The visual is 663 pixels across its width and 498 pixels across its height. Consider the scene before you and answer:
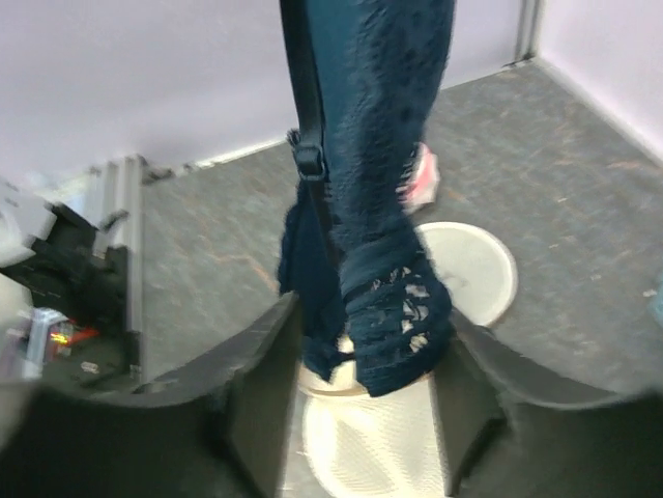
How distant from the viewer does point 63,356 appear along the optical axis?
0.537m

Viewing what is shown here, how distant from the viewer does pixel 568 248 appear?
51.1 centimetres

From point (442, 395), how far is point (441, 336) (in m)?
0.016

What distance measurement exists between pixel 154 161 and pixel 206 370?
0.792 metres

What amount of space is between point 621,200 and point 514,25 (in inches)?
16.74

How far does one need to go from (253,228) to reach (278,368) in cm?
53.2

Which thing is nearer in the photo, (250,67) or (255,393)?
(255,393)

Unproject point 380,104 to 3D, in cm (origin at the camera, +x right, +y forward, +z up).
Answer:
(1.1, 9.6, 3.1)

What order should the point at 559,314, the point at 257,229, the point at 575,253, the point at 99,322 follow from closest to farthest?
the point at 559,314 → the point at 575,253 → the point at 99,322 → the point at 257,229

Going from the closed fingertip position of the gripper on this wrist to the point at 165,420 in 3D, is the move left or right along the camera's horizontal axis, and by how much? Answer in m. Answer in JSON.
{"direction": "left", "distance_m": 0.029}

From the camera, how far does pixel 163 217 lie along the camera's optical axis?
67.8 cm

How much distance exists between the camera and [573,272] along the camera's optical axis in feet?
1.607

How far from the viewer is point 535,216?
1.805 ft

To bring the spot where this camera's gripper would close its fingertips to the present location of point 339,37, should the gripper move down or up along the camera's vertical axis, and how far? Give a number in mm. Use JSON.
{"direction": "up", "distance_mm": 64}

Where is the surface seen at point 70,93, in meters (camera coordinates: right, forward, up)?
(-0.384, 0.693, 0.229)

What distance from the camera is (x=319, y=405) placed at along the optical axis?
1.281ft

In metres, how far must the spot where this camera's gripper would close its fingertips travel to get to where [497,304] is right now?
0.370

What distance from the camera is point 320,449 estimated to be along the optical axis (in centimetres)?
40.6

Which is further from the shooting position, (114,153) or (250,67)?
(114,153)

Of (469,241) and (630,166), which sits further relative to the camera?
(630,166)

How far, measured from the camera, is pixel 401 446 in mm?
351

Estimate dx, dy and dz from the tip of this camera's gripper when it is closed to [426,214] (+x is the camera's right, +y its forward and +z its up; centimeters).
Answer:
(11.6, 43.7, 6.3)

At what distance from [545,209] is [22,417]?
1.977 feet

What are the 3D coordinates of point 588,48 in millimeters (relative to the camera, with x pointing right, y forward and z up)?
(405, 670, 316)

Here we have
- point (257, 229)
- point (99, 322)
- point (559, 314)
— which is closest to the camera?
point (559, 314)

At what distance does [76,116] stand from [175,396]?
0.780 m

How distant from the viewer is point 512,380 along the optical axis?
0.075m
